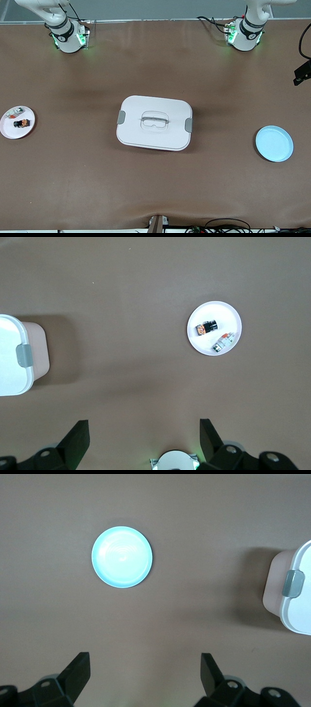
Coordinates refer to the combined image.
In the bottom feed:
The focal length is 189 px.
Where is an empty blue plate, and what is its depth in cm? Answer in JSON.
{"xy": [122, 557], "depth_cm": 58.3}
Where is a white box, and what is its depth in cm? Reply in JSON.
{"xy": [297, 614], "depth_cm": 45.5}
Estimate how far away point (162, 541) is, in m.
0.581
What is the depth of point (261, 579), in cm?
59.4
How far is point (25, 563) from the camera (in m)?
0.597
